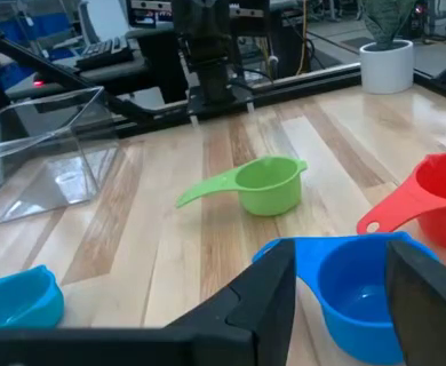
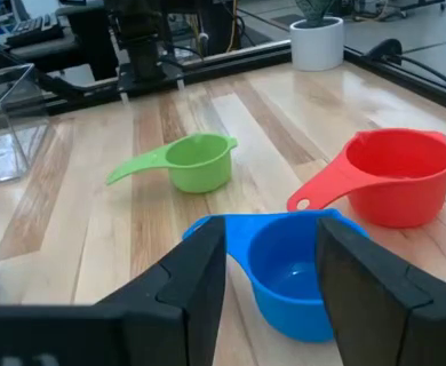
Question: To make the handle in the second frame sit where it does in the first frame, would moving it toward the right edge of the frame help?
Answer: yes

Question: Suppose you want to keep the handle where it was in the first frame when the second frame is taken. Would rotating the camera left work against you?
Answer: no

